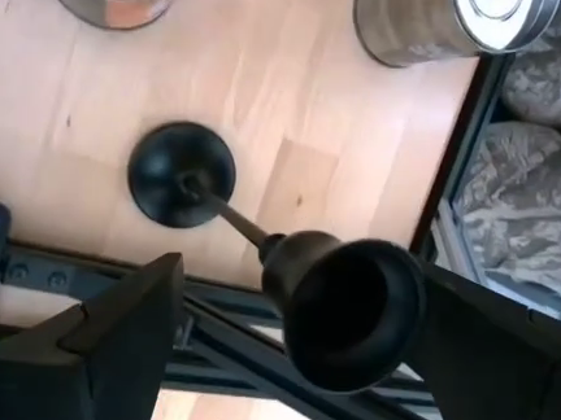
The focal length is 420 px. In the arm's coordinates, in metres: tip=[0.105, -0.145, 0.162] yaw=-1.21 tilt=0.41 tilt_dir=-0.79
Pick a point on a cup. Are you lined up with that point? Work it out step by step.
Cup: at (349, 311)
Spot straight below the gripper: (288, 272)
Error right in the image ≈ 0.003 m
Error up in the image ≈ 0.000 m
Image right, in the arm's axes = (cos(yaw), sin(yaw)) = (cos(-1.21), sin(-1.21)) = (0.353, -0.936)
Image up, in the arm's axes = (-sin(yaw), cos(yaw)) = (0.936, 0.353)
Move = error right × image right + error up × image up = 0.003 × (0.353, -0.936) + 0.000 × (0.936, 0.353) = (0.001, -0.003) m
New position = tip + move = (0.105, -0.145) + (0.001, -0.003) = (0.106, -0.148) m
Length of the move = √(0.001² + (-0.003)²) = 0.003 m
Lined up (within 0.02 m)? 0.003 < 0.02, so yes
